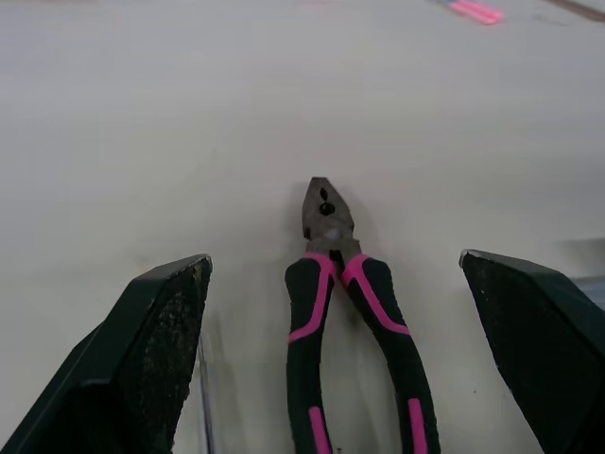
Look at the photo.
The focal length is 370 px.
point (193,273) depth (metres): 0.091
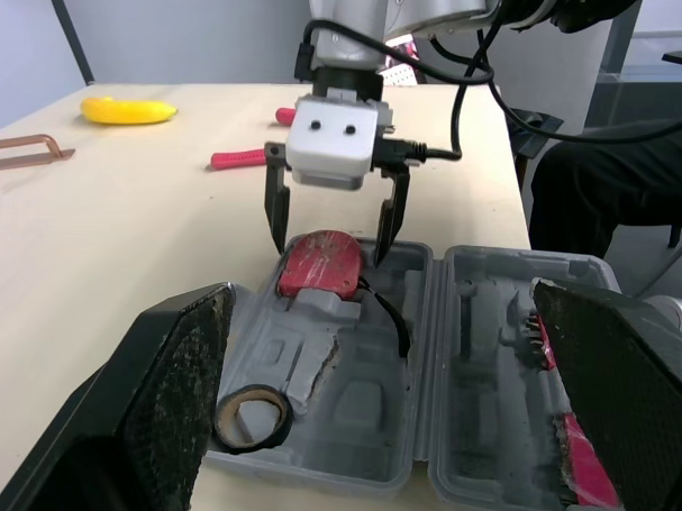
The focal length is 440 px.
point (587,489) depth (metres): 0.194
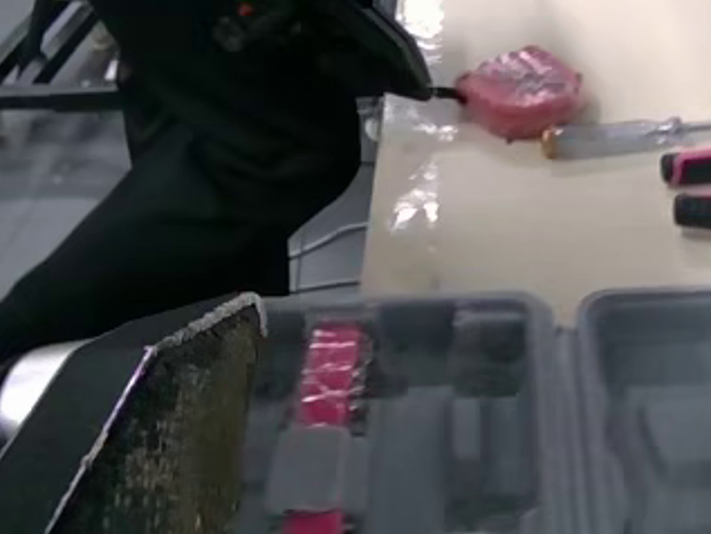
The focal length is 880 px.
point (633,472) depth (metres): 0.258
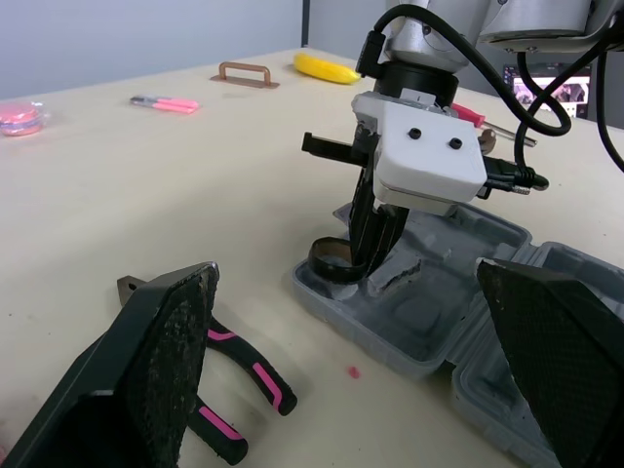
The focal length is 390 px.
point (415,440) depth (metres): 0.196
